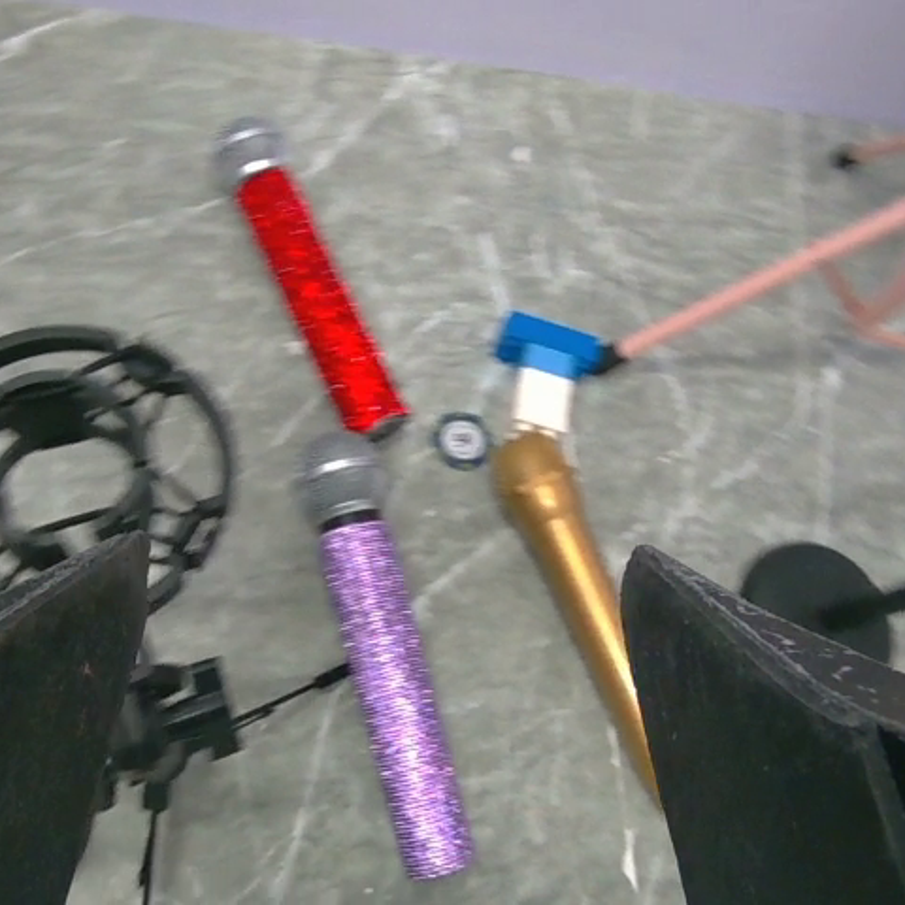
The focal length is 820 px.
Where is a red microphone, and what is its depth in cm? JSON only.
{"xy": [249, 159], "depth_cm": 51.6}
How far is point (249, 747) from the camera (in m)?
0.428
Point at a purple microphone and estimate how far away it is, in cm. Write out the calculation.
Location: (344, 476)
Edge pixels: (350, 664), (423, 645)
Apparent size = √((423 − 350)² + (664 − 645)²) = 75 px
Actual size ≈ 4.0 cm
Distance from the camera = focal length × actual size / apparent size = 820 × 4.0 / 75 = 43.7 cm
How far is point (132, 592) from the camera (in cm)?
13.9
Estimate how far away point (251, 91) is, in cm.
58.9
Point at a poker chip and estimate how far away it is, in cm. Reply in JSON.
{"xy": [460, 432], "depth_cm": 52.5}
